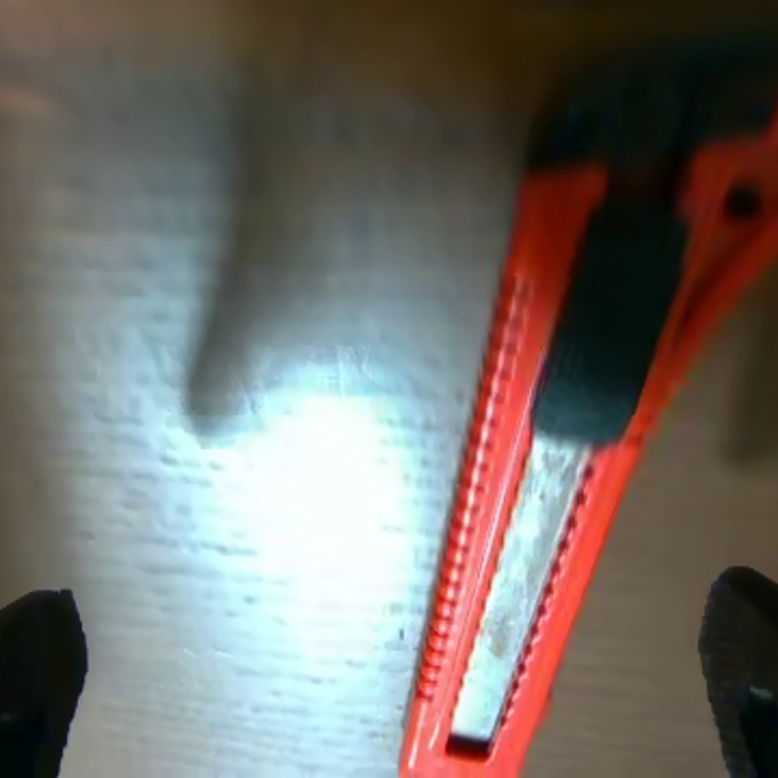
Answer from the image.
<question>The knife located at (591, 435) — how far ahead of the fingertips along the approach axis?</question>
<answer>Estimated 17 millimeters.</answer>
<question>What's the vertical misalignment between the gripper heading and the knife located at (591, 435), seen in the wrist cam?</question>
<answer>A correction of 23 millimeters up.</answer>
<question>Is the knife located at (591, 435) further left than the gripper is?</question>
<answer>no</answer>
